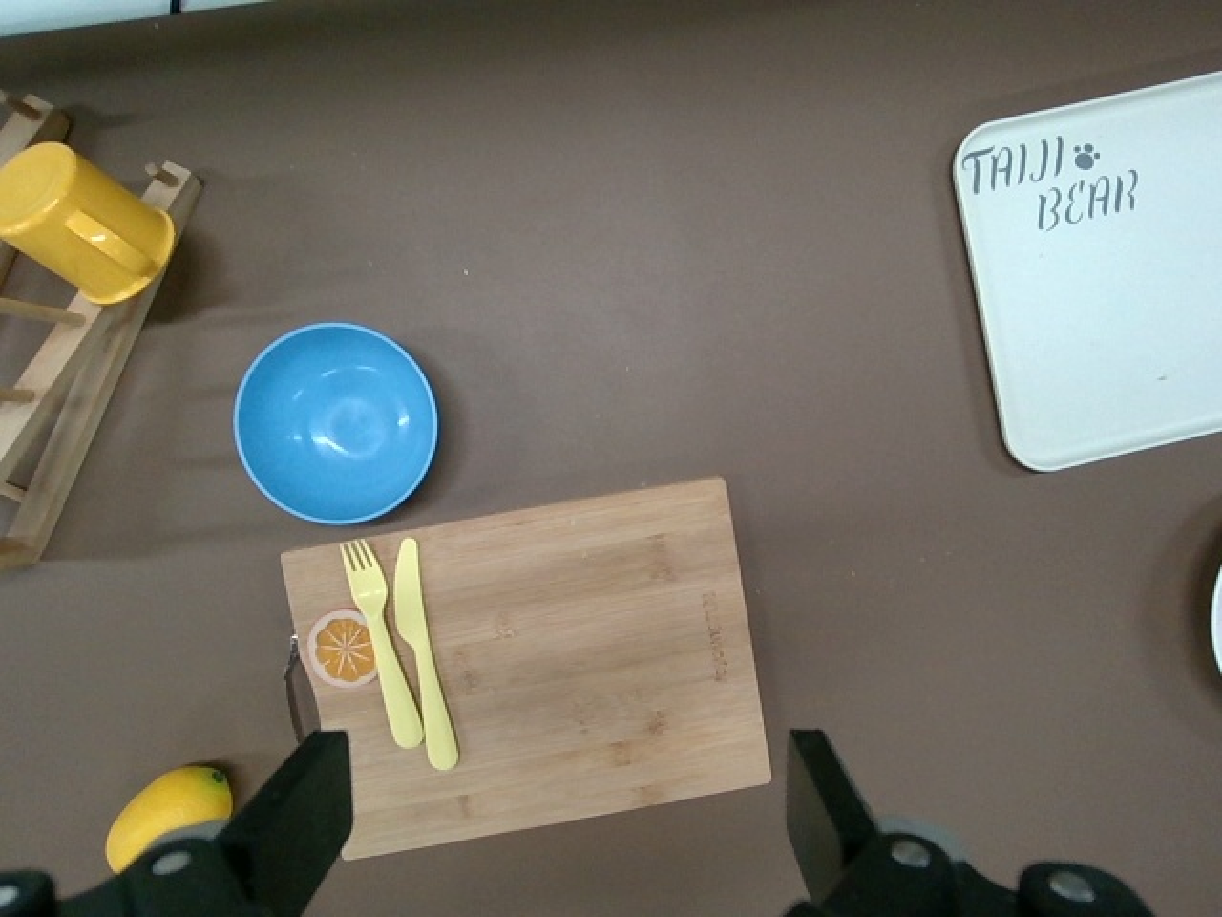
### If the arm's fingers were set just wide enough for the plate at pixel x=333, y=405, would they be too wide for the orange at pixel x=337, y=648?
yes

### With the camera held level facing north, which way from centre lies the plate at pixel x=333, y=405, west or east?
west

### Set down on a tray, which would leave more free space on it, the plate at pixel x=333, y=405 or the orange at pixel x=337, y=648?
the orange

